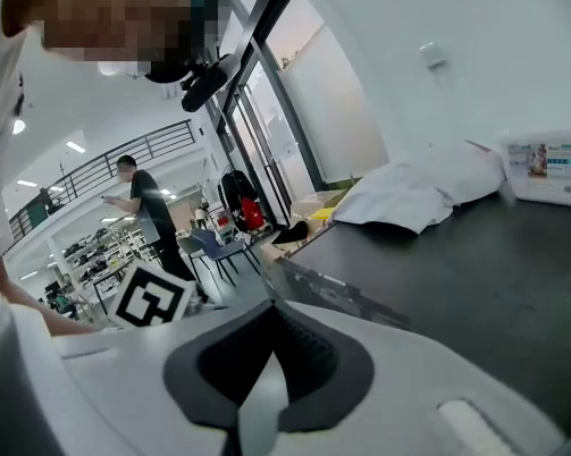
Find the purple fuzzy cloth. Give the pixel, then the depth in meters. The camera can't see the purple fuzzy cloth from here.
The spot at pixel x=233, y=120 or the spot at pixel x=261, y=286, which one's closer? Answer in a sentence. Out of the spot at pixel x=261, y=286 and the spot at pixel x=233, y=120, closest to the camera is the spot at pixel x=261, y=286.
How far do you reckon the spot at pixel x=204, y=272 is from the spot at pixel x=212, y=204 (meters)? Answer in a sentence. The spot at pixel x=204, y=272 and the spot at pixel x=212, y=204 sit about 1.65 m from each other.
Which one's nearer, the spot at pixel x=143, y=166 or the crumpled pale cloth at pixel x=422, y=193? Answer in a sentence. The spot at pixel x=143, y=166 and the crumpled pale cloth at pixel x=422, y=193 differ in depth, and the closer of them is the crumpled pale cloth at pixel x=422, y=193.
